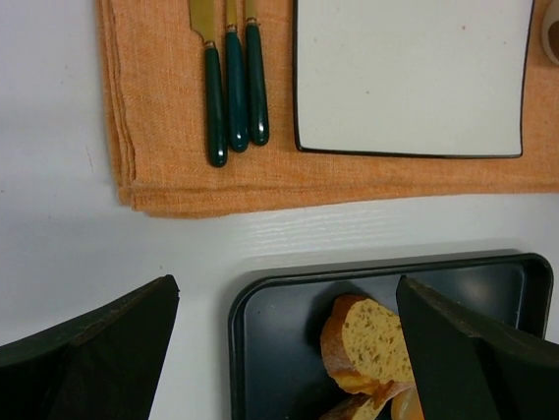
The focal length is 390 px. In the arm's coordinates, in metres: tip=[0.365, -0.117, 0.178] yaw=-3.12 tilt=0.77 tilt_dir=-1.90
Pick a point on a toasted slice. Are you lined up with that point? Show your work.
Toasted slice: at (363, 348)
Spot straight below the gripper: (227, 227)
Gap right in the image ≈ 0.107 m
Gap up in the image ≈ -0.106 m
Image right, in the arm's axes = (cos(yaw), sin(yaw)) = (cos(-3.12), sin(-3.12)) = (-1.000, -0.022)
Image up, in the arm's axes = (-sin(yaw), cos(yaw)) = (0.022, -1.000)
Move = gap right × image right + gap up × image up = 0.107 × (-1.000, -0.022) + (-0.106) × (0.022, -1.000) = (-0.109, 0.104) m
Target = tip + move = (0.365, -0.117) + (-0.109, 0.104) = (0.256, -0.013) m
Distance to move = √((-0.109)² + 0.104²) = 0.151 m
Lined up (within 0.02 m)? 0.151 ≥ 0.02, so no
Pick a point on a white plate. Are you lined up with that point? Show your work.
White plate: at (399, 76)
Spot straight below the gripper: (227, 227)
Gap right in the image ≈ 0.140 m
Gap up in the image ≈ 0.119 m
Image right, in the arm's axes = (cos(yaw), sin(yaw)) = (cos(-3.12), sin(-3.12)) = (-1.000, -0.022)
Image up, in the arm's axes = (-sin(yaw), cos(yaw)) = (0.022, -1.000)
Move = gap right × image right + gap up × image up = 0.140 × (-1.000, -0.022) + 0.119 × (0.022, -1.000) = (-0.137, -0.122) m
Target = tip + move = (0.365, -0.117) + (-0.137, -0.122) = (0.228, -0.239) m
Distance to move = √((-0.137)² + (-0.122)²) = 0.183 m
Lined up (within 0.02 m)? 0.183 ≥ 0.02, so no
